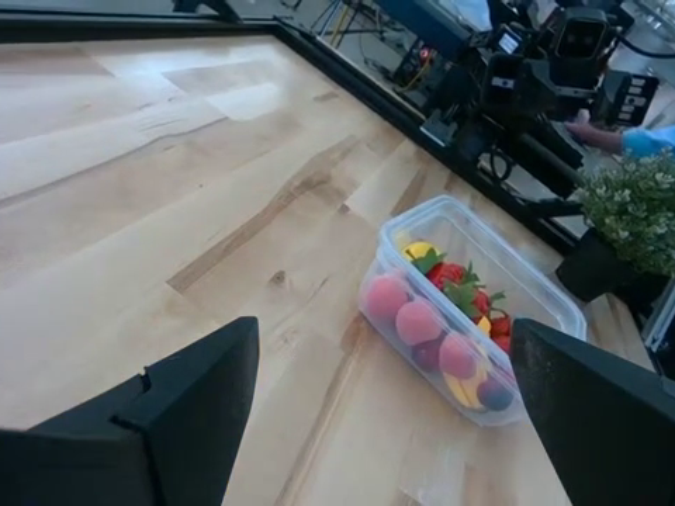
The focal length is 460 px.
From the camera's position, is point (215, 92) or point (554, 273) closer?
point (215, 92)

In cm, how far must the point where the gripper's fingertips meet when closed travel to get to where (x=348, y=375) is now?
22.0

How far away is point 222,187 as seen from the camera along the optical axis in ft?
1.300

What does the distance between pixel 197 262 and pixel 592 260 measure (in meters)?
0.525

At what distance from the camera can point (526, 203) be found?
786 millimetres

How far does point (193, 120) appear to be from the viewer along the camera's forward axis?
447 mm

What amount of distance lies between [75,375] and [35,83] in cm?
26.3

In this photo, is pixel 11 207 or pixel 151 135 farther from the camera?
pixel 151 135

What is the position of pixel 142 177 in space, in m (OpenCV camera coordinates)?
(-0.150, -0.058, 0.353)

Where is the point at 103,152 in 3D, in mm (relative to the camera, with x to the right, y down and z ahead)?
(-178, -77, 349)

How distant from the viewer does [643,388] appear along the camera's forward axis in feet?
0.225

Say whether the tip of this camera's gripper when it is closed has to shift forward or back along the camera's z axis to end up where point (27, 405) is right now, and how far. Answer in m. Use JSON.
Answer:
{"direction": "forward", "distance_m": 0.099}

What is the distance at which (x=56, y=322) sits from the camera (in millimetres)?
242

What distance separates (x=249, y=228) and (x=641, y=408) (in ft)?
1.105

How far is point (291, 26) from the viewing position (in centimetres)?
78.7

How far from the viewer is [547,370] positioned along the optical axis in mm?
89

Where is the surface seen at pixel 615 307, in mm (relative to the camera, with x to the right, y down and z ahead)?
(420, 82, 675)

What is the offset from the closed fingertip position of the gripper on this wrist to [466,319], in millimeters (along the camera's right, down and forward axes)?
(73, 24, 190)

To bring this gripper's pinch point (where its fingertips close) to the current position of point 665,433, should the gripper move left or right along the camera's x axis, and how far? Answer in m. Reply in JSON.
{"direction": "right", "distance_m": 0.033}

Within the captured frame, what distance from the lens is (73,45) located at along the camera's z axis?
429 mm

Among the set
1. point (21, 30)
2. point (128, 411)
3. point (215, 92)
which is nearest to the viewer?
point (128, 411)

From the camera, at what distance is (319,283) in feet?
1.230

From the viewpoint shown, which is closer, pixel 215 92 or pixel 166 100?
pixel 166 100

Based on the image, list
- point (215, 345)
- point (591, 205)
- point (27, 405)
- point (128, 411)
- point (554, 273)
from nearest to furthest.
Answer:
point (128, 411) < point (215, 345) < point (27, 405) < point (591, 205) < point (554, 273)

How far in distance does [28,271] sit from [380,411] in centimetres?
23.1

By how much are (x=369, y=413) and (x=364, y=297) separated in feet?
0.308
